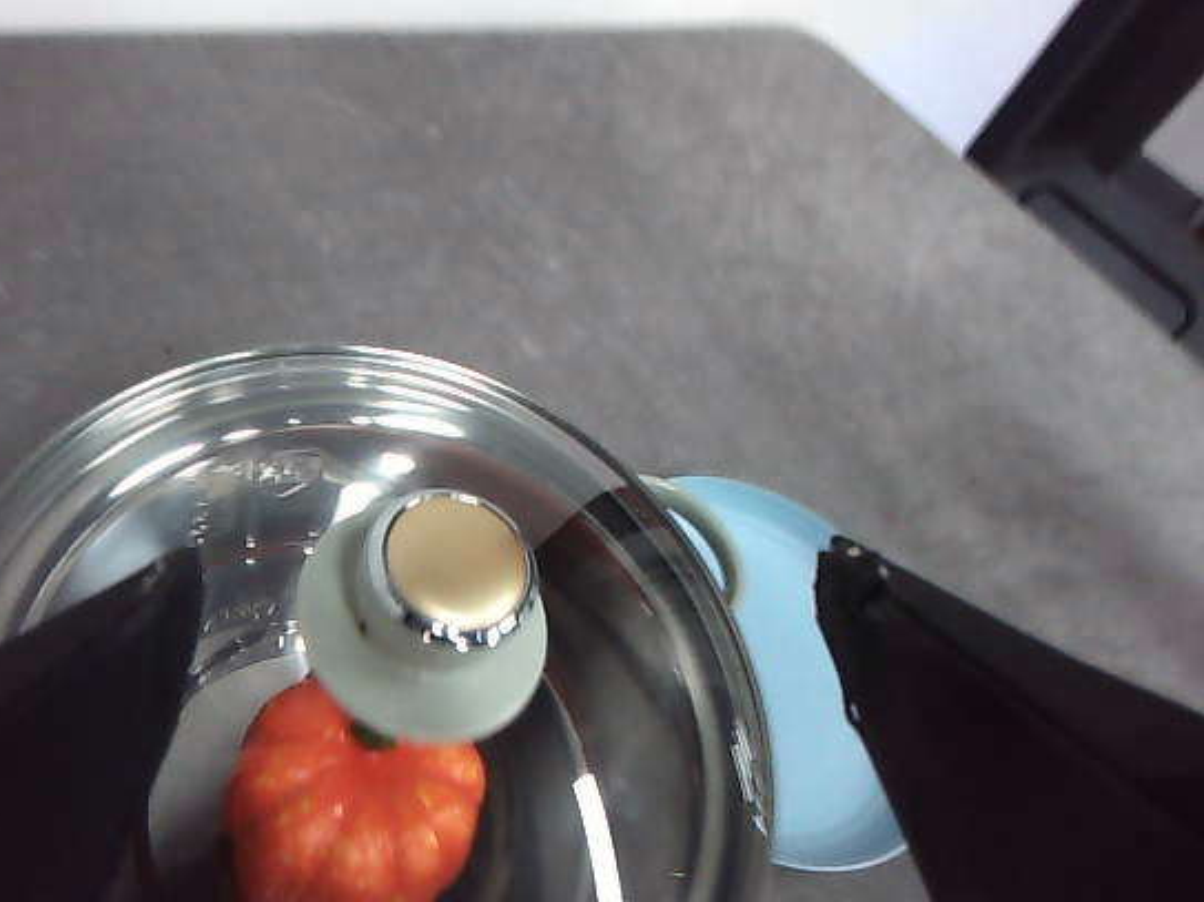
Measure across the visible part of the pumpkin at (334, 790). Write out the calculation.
Real size ≈ 7.9 cm
Opposite edges: (227, 790), (486, 790)
Size in pixels = 486 − 227 = 259 px
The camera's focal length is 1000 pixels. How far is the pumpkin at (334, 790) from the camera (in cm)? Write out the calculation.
Distance = focal length × real size ÷ size in pixels = 1000 × 7.9 ÷ 259 = 30.5 cm
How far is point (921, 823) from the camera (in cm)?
10.7
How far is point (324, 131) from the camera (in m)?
0.703
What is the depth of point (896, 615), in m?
0.110
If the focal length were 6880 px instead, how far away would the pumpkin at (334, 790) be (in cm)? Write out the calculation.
Distance = focal length × real size ÷ size in pixels = 6880 × 7.9 ÷ 259 = 209.9 cm
